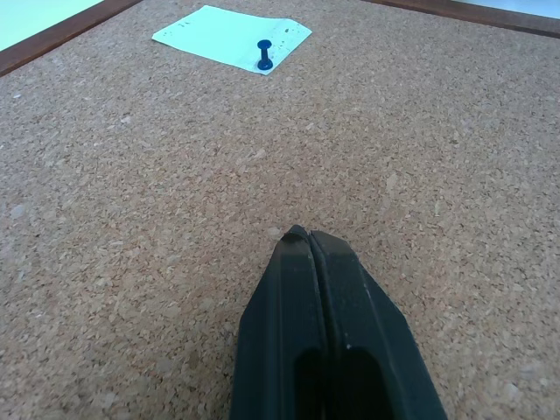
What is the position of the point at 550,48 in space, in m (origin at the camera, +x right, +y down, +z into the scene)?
(0.141, -0.085, 0.177)

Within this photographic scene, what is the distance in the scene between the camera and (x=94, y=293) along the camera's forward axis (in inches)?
3.88

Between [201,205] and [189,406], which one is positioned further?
[201,205]

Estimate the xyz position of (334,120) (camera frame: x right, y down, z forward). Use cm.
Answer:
(2.3, -3.9, 14.4)

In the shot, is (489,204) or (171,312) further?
(489,204)

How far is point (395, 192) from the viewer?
0.120 m

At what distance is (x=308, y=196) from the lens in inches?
4.70

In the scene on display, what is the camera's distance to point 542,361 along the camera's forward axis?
0.087 m

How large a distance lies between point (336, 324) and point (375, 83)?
5.19 inches

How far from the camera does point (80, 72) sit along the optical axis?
16.9 centimetres

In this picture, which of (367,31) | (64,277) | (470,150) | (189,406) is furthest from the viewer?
(367,31)

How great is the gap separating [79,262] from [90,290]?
0.011m

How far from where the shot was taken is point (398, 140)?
5.36 inches

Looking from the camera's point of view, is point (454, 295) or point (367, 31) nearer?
point (454, 295)

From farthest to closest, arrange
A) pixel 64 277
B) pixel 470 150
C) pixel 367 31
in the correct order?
1. pixel 367 31
2. pixel 470 150
3. pixel 64 277

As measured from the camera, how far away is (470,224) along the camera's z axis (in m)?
0.112

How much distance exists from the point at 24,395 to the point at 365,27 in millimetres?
216

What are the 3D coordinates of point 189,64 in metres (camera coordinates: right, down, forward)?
(-0.045, -0.074, 0.171)

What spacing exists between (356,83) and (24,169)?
14.2 cm

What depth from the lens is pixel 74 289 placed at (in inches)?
3.91

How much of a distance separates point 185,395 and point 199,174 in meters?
0.073

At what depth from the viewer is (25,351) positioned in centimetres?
8.9

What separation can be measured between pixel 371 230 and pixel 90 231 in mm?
91
